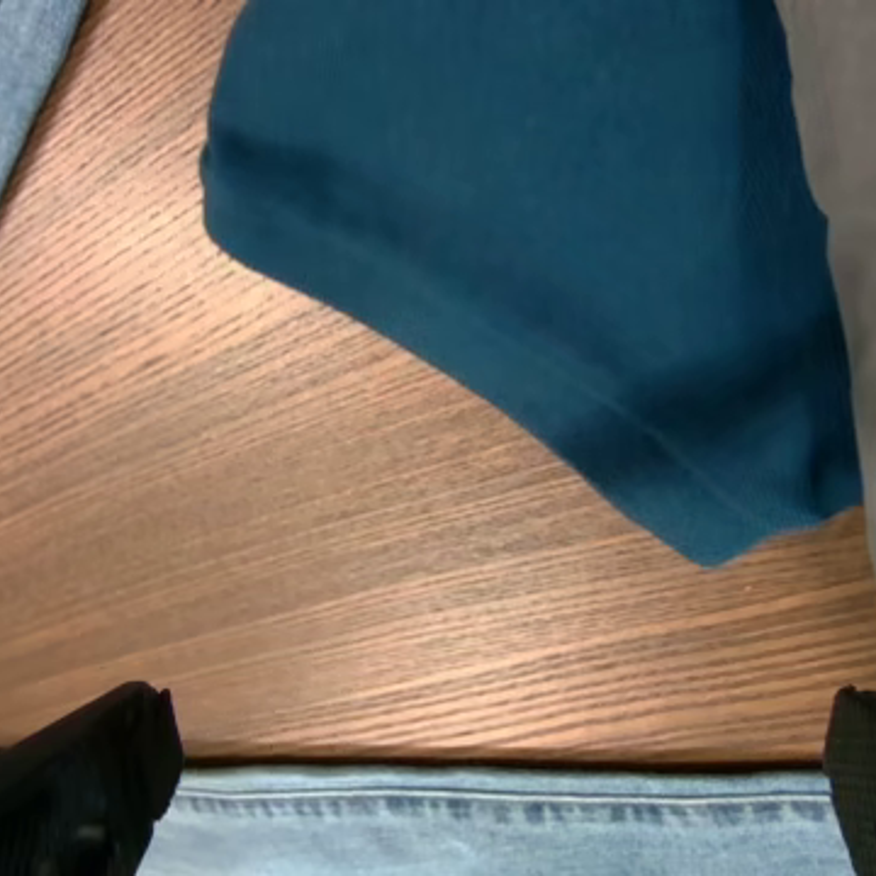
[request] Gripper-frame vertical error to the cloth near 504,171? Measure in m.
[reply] up by 0.052
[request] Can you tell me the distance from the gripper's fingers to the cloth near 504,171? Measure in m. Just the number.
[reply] 0.117
